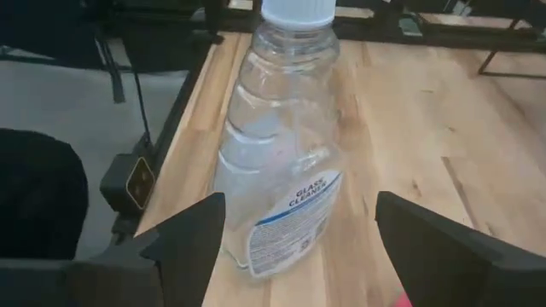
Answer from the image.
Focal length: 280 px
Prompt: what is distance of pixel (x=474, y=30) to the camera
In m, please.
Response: The camera is 0.625 meters from pixel (x=474, y=30).

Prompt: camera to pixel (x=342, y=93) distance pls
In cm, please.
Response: I'd estimate 46.7 centimeters.

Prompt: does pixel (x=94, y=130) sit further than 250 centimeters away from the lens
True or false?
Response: false

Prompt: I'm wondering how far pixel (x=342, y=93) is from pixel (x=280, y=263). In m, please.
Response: My estimate is 0.332 meters.

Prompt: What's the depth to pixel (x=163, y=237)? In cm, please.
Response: The camera is 6.7 centimeters from pixel (x=163, y=237).

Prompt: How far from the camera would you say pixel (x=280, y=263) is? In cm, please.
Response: Its depth is about 21.8 centimeters.

